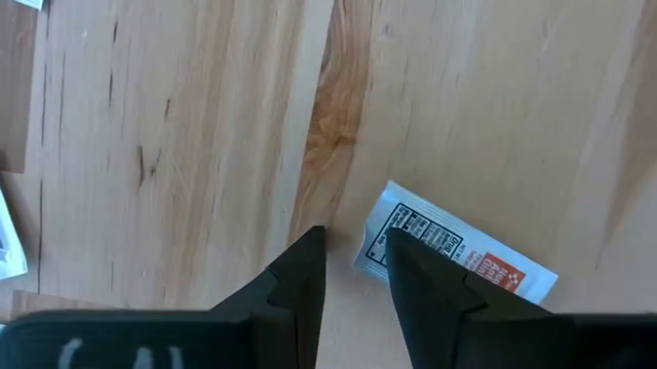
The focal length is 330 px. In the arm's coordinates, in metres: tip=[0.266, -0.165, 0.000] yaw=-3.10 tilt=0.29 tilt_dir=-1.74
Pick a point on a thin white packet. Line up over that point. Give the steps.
Thin white packet: at (402, 210)
Where the gripper would land: (361, 246)
Error right in the image ≈ 0.013 m
Error up in the image ≈ 0.012 m
Image right, in the arm's axes = (cos(yaw), sin(yaw)) = (cos(-3.10), sin(-3.10)) = (-0.999, -0.042)
Image up, in the arm's axes = (-sin(yaw), cos(yaw)) = (0.042, -0.999)
Move = error right × image right + error up × image up = 0.013 × (-0.999, -0.042) + 0.012 × (0.042, -0.999) = (-0.012, -0.013) m
New position = tip + move = (0.266, -0.165) + (-0.012, -0.013) = (0.254, -0.178) m
Distance to move = √((-0.012)² + (-0.013)²) = 0.018 m
Lined up before the move (within 0.02 m)? 0.018 < 0.02, so yes
